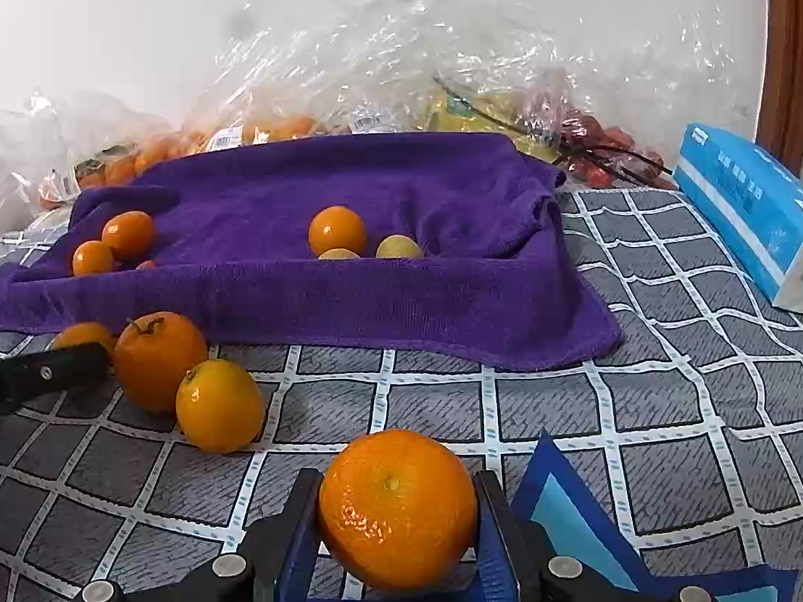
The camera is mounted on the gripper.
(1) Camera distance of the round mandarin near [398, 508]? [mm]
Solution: Roughly 97 millimetres.
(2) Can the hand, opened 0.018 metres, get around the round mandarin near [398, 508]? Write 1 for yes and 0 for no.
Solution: 0
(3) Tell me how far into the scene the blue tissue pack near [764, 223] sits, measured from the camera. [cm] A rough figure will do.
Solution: Looks like 19 centimetres.
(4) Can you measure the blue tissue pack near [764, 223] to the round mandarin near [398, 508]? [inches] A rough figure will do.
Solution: I'd say 10 inches.
